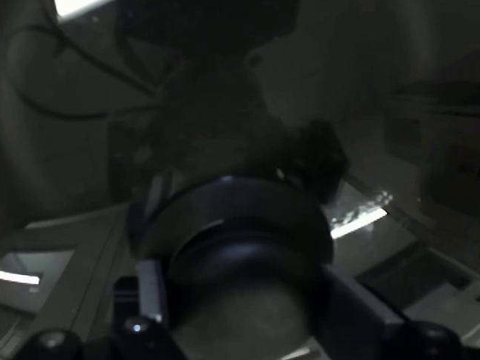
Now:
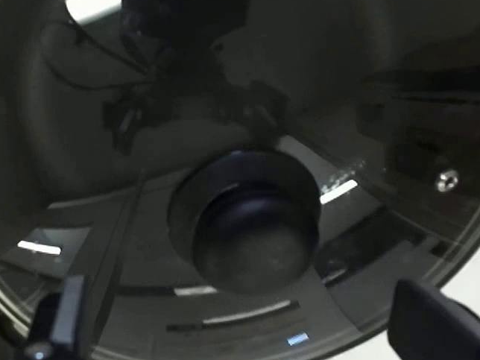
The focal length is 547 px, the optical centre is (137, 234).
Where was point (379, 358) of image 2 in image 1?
out of view
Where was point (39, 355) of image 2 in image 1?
on the gripper
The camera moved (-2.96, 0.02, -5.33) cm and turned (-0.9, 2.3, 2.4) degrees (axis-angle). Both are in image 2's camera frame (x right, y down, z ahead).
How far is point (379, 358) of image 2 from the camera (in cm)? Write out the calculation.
Same point in image 1: out of view, so can't triangulate
Depth by eye ~ 47.4 cm
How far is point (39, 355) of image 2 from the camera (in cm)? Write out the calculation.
Same point in image 1: it moves with the camera, so can't triangulate
Depth by eye ~ 11.3 cm
